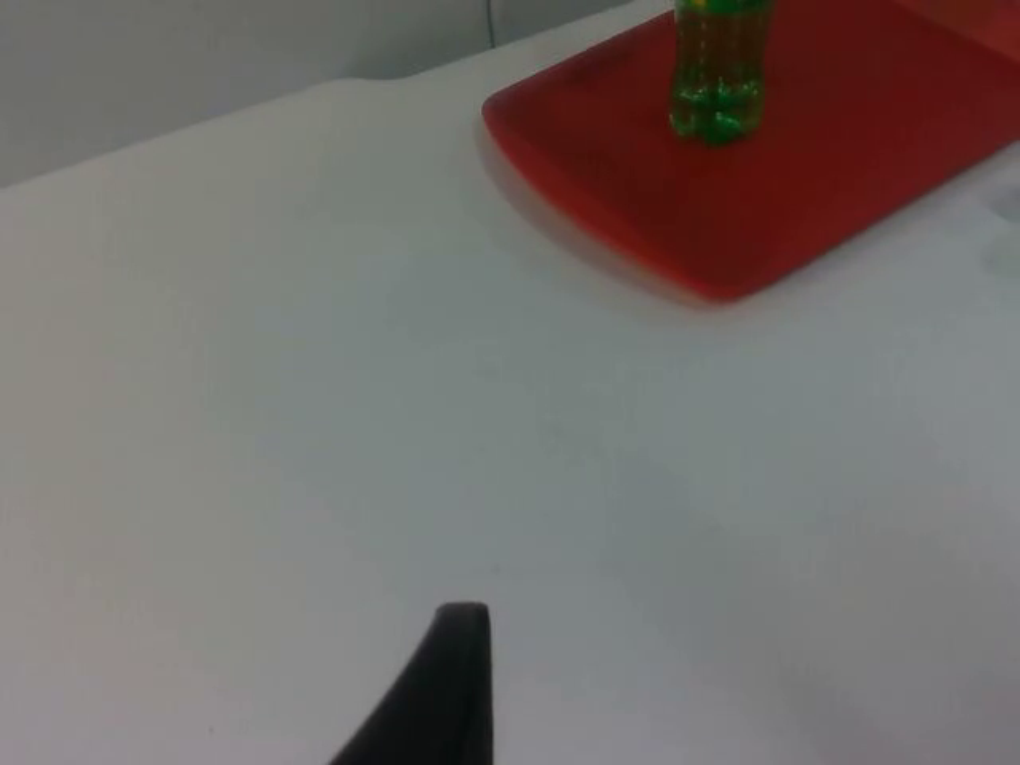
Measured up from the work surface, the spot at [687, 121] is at 1.8 cm.
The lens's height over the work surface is 39.6 cm.
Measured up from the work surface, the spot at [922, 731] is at 0.0 cm.
